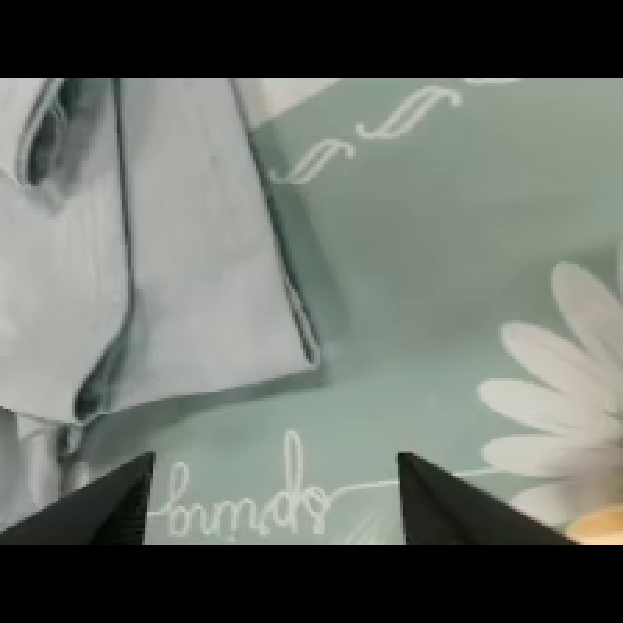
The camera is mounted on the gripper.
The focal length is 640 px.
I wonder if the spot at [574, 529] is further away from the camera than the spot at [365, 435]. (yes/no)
no
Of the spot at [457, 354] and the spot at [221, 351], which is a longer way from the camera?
The spot at [221, 351], by depth.
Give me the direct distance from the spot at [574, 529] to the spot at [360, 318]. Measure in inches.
3.9 inches or so.
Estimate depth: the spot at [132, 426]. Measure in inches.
Depth: 12.3 inches.
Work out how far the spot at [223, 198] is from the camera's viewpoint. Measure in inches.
Depth: 9.7 inches.
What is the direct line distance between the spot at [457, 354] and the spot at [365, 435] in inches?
Just about 2.0 inches.
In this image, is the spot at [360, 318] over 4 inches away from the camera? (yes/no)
yes
